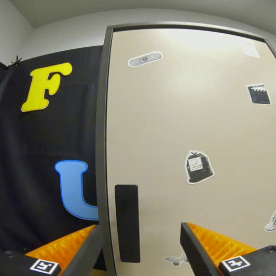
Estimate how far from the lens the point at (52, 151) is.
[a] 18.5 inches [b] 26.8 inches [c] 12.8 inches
[b]
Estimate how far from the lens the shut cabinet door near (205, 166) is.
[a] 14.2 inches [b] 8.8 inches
[b]
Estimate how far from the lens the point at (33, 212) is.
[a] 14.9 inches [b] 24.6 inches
[b]
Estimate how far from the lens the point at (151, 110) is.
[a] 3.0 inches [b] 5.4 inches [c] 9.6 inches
[c]
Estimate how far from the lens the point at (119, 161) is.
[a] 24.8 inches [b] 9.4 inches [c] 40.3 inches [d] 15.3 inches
[b]
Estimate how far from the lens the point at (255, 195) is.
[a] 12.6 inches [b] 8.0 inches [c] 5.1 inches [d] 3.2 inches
[b]
